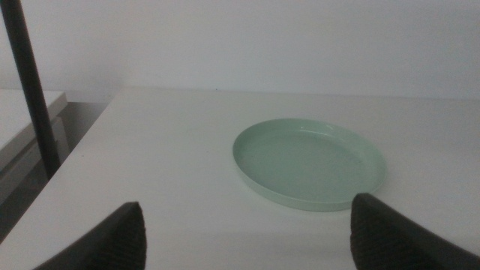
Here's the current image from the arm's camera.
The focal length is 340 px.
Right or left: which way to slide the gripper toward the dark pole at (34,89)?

Left

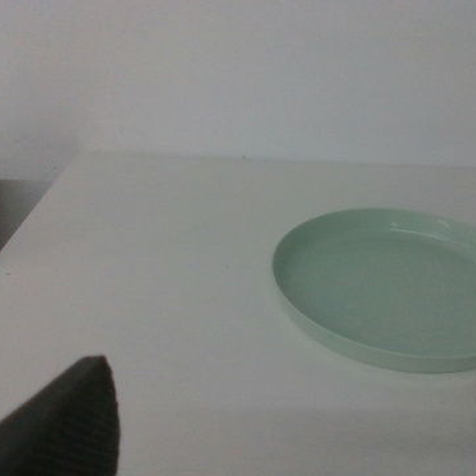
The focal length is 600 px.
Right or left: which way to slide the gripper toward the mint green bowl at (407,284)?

Right

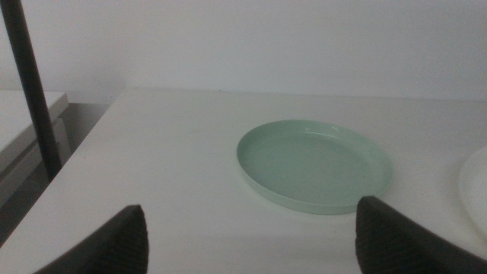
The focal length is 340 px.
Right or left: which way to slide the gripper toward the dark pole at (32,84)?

Left

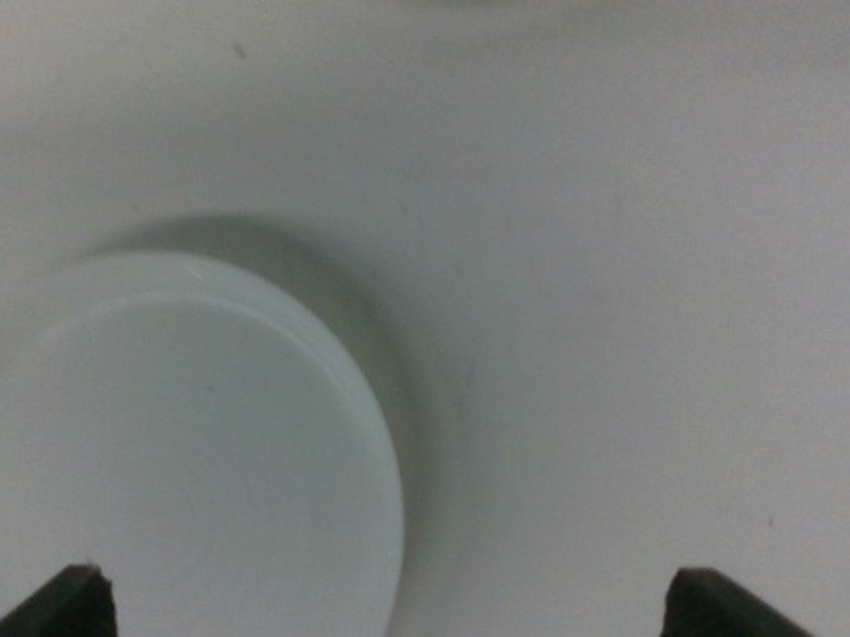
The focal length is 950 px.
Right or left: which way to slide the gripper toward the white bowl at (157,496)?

Left

